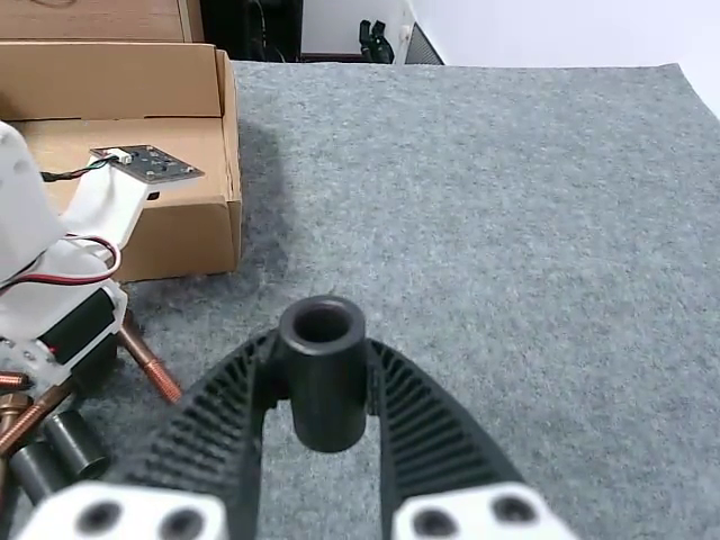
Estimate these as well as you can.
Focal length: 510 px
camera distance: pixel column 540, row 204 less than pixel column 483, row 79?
yes

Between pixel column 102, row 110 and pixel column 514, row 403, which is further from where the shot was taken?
pixel column 102, row 110

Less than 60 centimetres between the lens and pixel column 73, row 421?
yes

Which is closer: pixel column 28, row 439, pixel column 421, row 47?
pixel column 28, row 439

